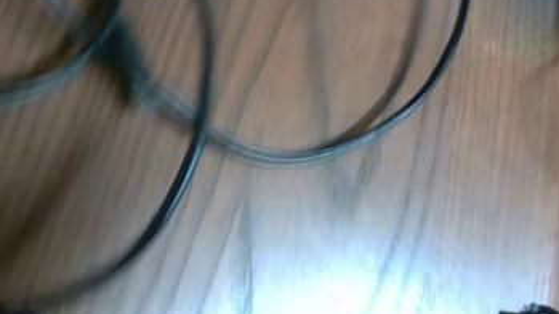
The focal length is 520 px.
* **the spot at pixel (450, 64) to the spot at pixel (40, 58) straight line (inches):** 7.6
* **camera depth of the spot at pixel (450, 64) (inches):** 10.6
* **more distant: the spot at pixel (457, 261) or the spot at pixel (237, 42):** spot at pixel (457, 261)
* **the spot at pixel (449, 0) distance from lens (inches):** 10.9
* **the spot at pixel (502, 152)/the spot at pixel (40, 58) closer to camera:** spot at pixel (40, 58)
